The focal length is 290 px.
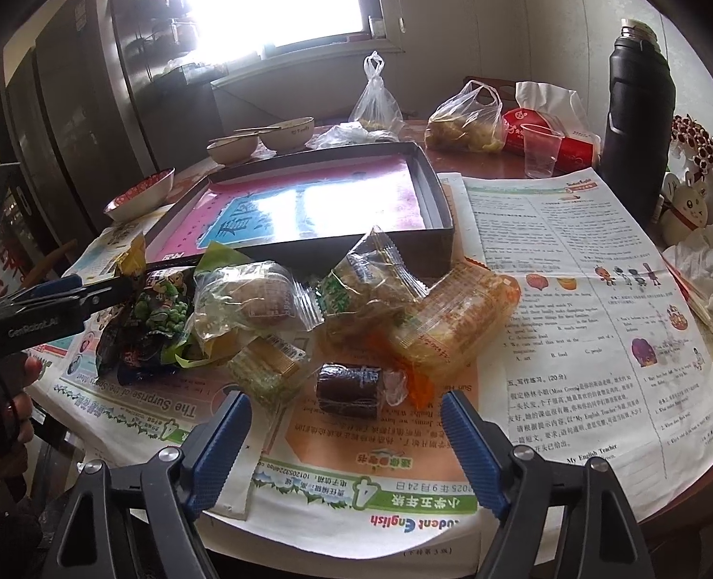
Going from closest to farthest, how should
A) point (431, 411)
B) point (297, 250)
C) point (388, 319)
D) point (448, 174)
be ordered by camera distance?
1. point (431, 411)
2. point (388, 319)
3. point (297, 250)
4. point (448, 174)

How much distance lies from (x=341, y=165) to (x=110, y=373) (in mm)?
359

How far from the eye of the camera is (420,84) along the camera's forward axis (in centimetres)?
107.9

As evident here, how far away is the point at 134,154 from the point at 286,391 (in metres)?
1.038

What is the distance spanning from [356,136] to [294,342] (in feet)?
1.209

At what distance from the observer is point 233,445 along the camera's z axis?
8.5cm

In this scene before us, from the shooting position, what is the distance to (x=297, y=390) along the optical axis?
0.465ft

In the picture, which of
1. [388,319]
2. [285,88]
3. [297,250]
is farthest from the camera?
[285,88]

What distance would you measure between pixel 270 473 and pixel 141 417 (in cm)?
10.4

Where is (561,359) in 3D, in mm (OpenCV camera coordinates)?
(126, 40, 143)

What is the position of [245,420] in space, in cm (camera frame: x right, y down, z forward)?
(-4.3, 5.0, 9.8)

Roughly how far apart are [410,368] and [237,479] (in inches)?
4.05

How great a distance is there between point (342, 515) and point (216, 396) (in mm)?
103

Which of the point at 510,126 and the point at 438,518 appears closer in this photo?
the point at 438,518

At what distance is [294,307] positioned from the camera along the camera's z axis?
15.3 cm

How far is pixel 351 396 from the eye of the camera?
124mm

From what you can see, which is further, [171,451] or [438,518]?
[438,518]

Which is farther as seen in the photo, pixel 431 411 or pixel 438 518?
pixel 431 411

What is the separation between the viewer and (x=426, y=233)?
18.3 centimetres

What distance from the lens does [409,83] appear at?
107.9cm

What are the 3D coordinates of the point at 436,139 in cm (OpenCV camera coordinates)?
(13.7, -25.8, 43.7)

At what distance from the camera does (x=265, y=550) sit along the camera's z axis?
0.091 metres

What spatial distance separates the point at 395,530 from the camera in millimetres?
89
